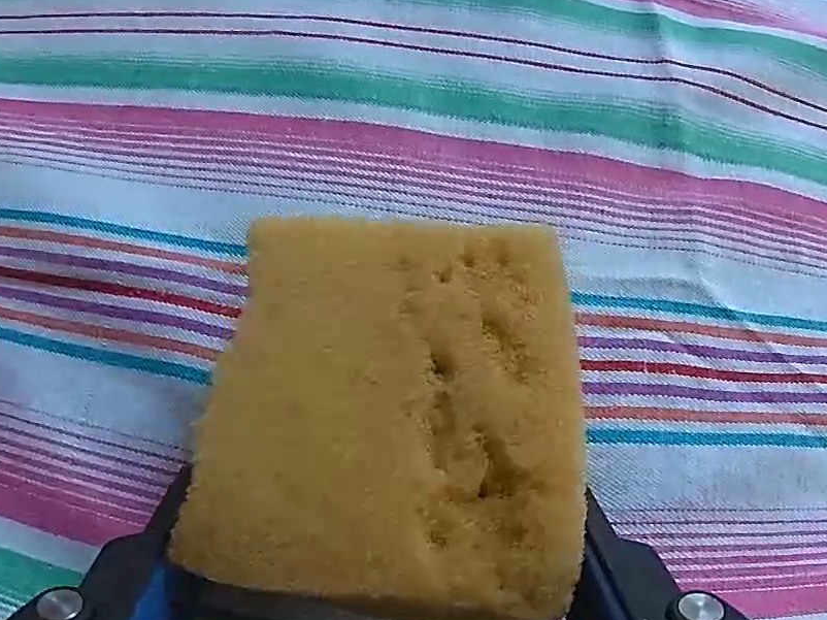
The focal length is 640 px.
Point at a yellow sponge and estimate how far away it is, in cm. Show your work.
Position in the image: (390, 429)
Endpoints: (205, 412), (583, 428)
Apparent span = √((583 - 205)² + (428 - 412)²) = 378 px
True span ≈ 5.8 cm
Depth = focal length × true span / apparent span = 640 × 5.8 / 378 = 9.8 cm
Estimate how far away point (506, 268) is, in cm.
10.6
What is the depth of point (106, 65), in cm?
16.2
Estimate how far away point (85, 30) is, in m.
0.169
